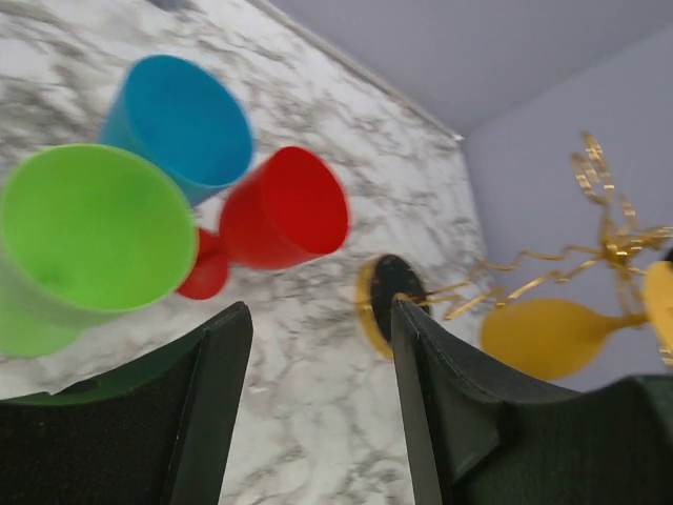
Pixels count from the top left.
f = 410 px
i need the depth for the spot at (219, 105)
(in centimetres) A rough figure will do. Around 27 cm.
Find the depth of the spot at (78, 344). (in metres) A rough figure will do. Around 0.31 m.
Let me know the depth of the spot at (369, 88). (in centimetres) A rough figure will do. Around 76 cm.
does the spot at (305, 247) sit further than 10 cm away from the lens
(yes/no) Yes.
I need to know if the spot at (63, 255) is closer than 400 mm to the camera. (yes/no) Yes.
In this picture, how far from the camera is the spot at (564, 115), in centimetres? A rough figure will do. Around 87 cm.
